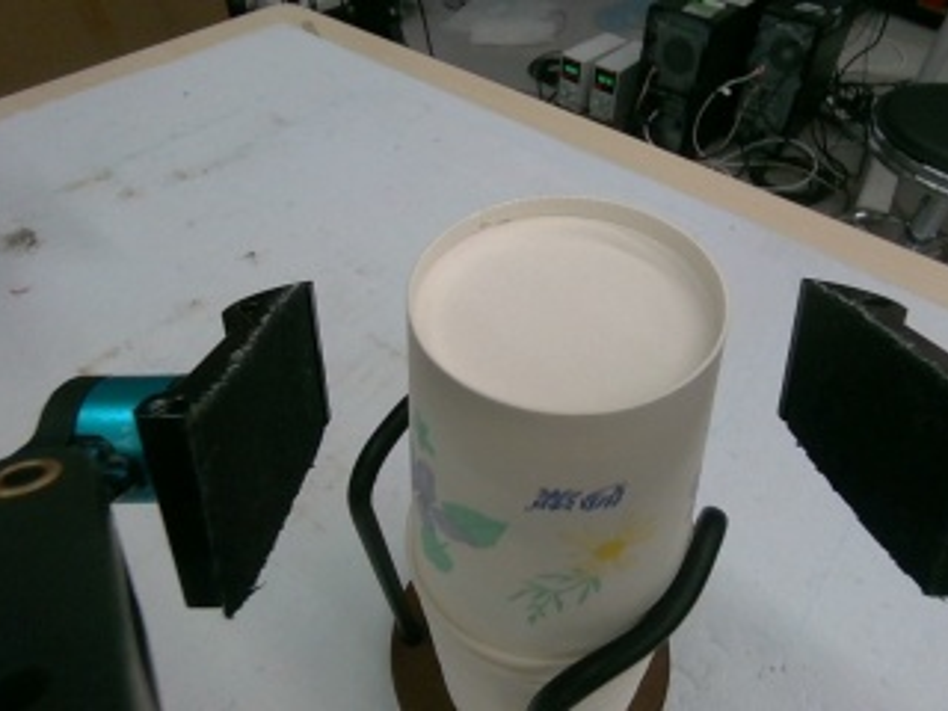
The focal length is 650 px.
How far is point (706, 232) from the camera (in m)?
0.436
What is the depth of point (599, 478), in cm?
10.0
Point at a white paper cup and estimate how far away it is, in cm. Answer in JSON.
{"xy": [567, 294], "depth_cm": 11.1}
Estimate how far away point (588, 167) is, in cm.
49.0
